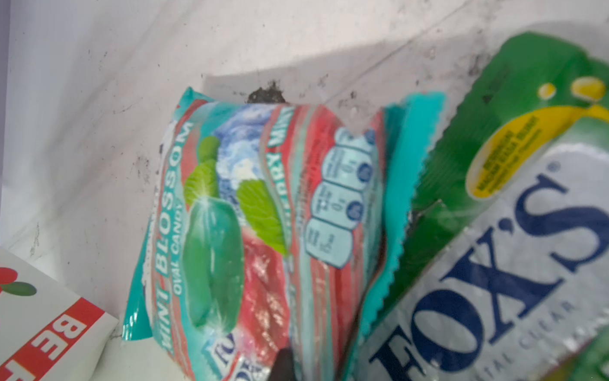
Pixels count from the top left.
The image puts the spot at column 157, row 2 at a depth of 20.4 cm.
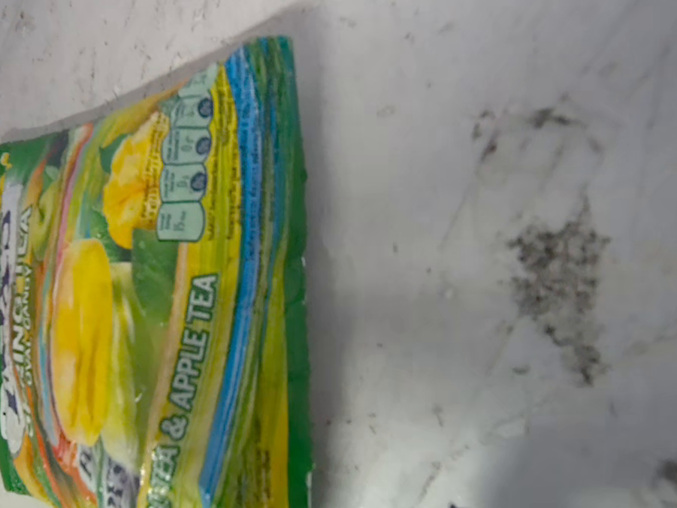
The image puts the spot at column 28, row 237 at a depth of 14.8 cm.
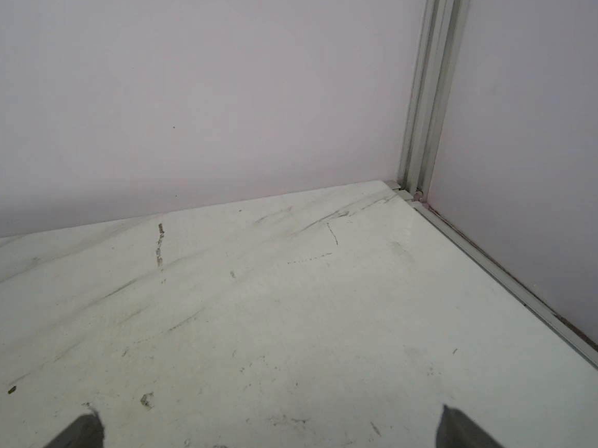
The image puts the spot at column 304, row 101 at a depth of 40.7 cm.
